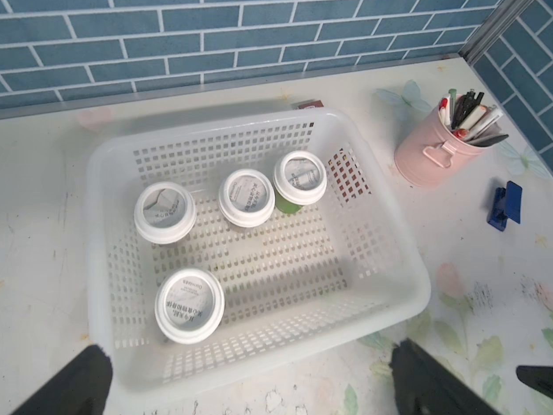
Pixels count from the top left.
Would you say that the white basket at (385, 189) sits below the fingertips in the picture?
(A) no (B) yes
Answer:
(A) no
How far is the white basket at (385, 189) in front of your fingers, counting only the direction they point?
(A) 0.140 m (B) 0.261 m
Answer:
(B) 0.261 m
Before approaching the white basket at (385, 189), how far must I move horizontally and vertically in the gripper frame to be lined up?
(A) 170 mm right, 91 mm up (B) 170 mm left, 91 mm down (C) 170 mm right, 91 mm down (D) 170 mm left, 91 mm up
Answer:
(C) 170 mm right, 91 mm down
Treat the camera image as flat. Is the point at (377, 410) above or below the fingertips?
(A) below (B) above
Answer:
(A) below
